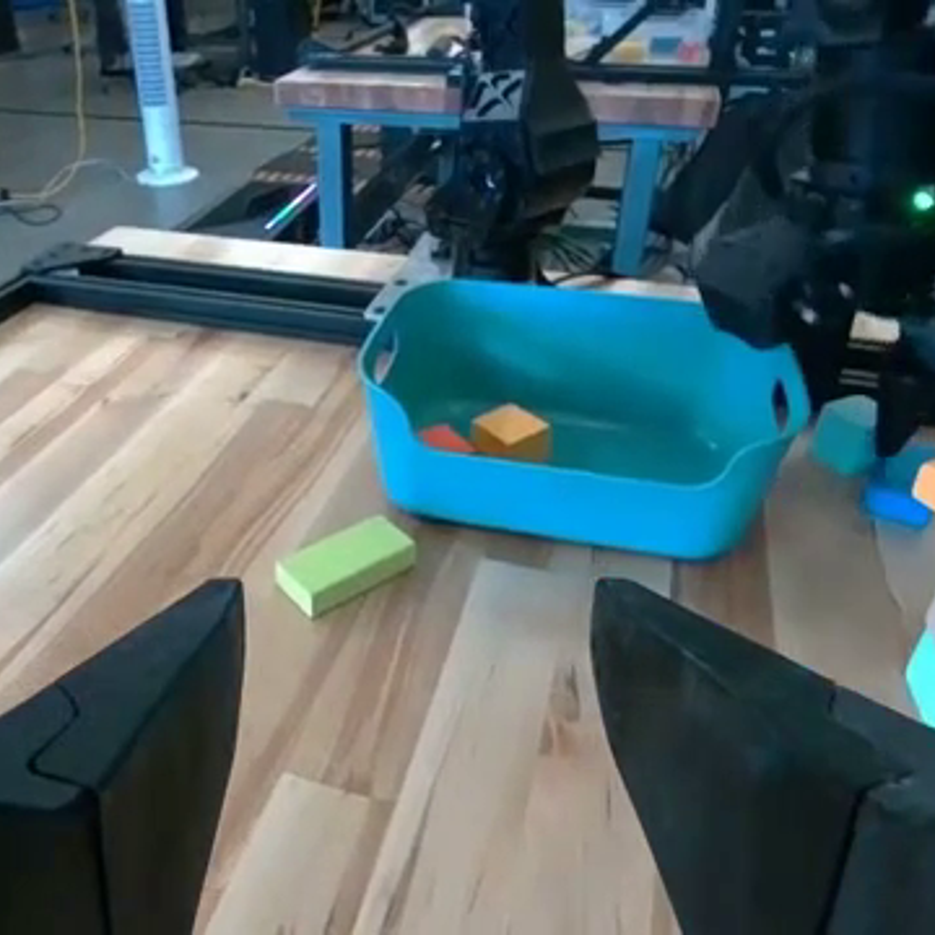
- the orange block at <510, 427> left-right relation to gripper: right
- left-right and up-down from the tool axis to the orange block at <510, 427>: 7 centimeters to the right / 8 centimeters down
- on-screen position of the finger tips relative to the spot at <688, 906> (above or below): above
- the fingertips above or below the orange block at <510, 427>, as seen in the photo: below
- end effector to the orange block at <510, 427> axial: 34 centimeters
